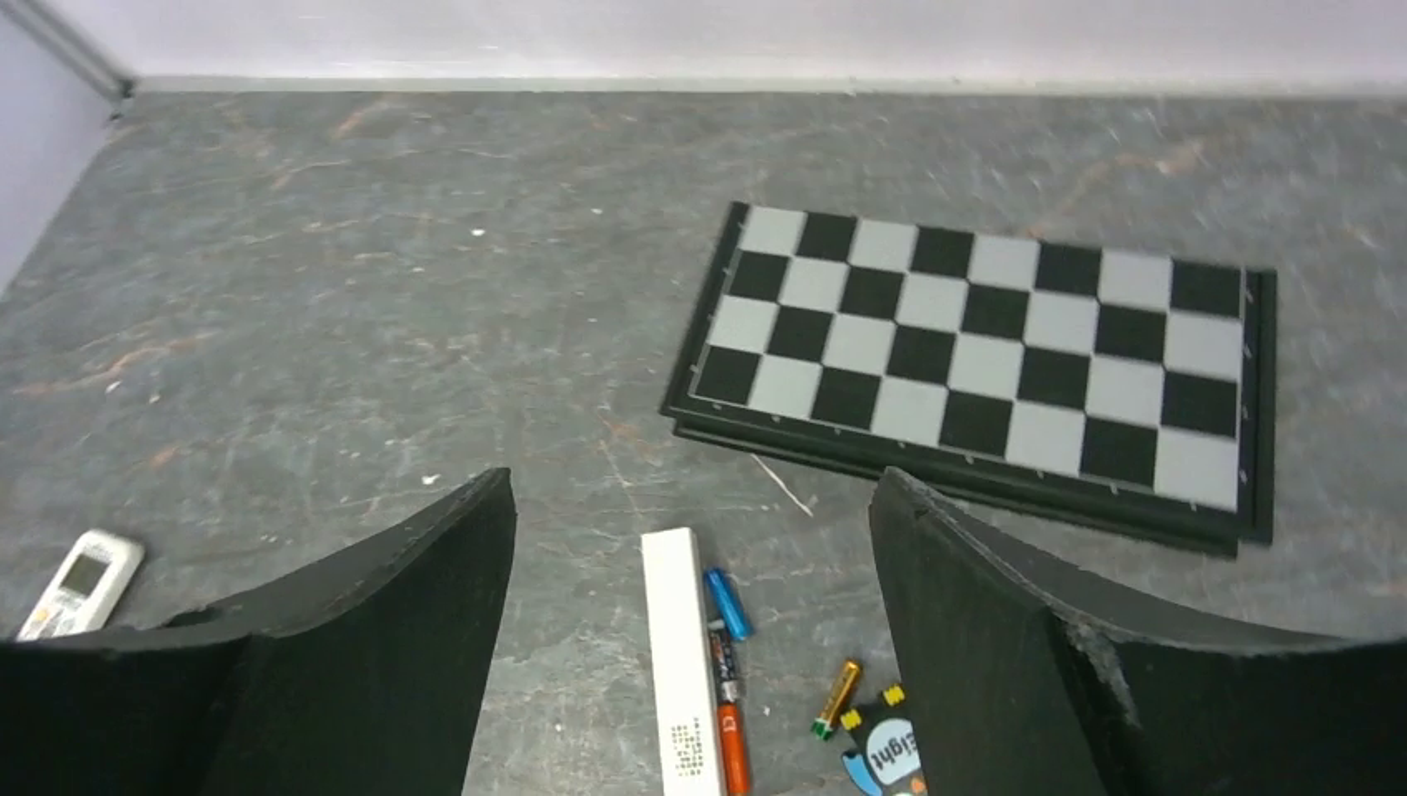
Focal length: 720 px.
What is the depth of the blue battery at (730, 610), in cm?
39.8
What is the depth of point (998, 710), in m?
0.09
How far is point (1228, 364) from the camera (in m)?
0.37
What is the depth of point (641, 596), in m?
0.42
